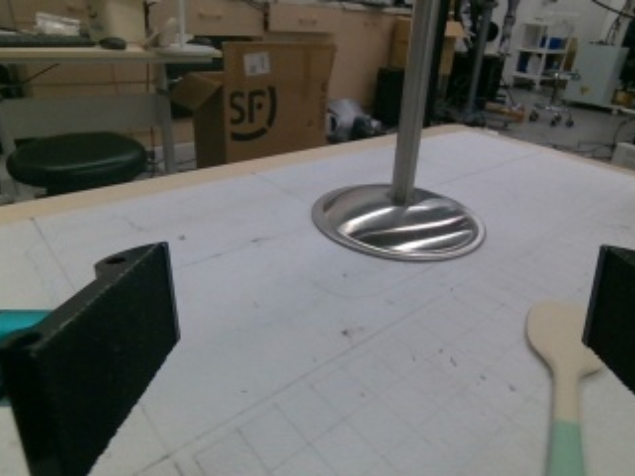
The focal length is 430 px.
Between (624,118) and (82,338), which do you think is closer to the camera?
(82,338)

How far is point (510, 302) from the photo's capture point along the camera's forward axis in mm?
274

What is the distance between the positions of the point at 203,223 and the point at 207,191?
0.224 ft

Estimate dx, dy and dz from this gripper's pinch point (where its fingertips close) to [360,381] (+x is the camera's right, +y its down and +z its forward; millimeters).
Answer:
(6, 63, 97)

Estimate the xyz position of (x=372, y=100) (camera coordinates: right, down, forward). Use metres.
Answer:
(0.458, -1.147, 3.564)

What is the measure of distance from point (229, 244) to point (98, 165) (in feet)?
2.88

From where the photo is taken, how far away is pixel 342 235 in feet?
1.11

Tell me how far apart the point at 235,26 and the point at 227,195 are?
8.498 ft

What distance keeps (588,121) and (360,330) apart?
15.637 feet

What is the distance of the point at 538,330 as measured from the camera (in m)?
0.25

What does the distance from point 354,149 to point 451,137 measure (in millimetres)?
183

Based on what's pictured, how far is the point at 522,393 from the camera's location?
206mm

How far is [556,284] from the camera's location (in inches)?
11.62

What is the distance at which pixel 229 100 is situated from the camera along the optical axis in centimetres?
165.4

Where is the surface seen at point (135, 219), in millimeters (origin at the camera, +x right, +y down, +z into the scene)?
(-145, -15, 352)

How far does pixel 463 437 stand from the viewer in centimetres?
18.4

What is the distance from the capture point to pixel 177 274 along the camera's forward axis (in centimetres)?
28.6

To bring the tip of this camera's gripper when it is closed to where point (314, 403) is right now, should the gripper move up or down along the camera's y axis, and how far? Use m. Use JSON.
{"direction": "down", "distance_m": 0.069}

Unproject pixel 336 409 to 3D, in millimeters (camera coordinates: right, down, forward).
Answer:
(9, 78, 195)

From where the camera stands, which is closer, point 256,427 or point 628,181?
point 256,427

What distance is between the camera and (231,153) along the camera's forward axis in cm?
176.4

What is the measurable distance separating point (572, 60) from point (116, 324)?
5.58 m

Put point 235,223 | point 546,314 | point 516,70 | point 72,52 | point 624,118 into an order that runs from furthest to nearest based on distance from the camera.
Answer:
point 516,70 → point 624,118 → point 72,52 → point 235,223 → point 546,314

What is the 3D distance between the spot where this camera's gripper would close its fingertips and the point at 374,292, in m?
0.17

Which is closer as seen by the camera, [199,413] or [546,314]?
[199,413]

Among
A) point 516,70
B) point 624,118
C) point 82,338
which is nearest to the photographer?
point 82,338

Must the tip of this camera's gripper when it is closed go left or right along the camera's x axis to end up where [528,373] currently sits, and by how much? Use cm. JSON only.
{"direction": "right", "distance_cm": 9.5}
